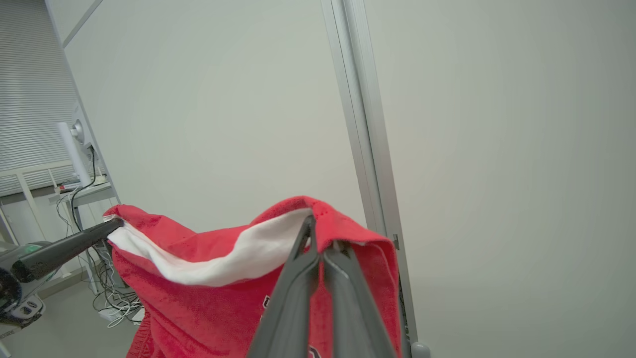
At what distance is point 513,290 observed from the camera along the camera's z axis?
382 mm

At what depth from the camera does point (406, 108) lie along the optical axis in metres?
0.397

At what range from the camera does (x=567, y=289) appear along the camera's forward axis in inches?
13.47

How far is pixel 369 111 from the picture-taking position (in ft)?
1.354

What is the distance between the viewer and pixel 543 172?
32.8 centimetres

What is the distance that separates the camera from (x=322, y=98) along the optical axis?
425mm

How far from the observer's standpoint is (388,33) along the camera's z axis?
1.196 feet

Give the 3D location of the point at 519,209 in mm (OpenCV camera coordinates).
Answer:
(297, 16, 353)

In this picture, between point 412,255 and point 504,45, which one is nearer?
point 504,45

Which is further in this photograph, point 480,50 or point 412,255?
point 412,255

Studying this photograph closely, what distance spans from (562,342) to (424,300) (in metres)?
0.209

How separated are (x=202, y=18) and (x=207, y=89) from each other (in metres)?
0.132

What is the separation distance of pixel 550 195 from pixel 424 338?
34.5 centimetres

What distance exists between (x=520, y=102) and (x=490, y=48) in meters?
0.084

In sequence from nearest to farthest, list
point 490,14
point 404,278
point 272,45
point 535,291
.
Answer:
point 490,14 → point 535,291 → point 272,45 → point 404,278

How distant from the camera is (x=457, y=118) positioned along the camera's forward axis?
14.46 inches

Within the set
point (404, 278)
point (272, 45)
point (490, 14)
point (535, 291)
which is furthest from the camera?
point (404, 278)

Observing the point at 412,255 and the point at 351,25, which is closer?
the point at 351,25

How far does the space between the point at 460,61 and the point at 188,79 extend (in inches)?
20.99

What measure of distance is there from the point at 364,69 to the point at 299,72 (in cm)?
11.5

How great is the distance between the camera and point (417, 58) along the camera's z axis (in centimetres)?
36.7

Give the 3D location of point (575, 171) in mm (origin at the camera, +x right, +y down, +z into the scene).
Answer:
(340, -36, 309)

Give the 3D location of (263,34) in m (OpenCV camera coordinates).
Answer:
(-0.098, -0.293, 0.432)
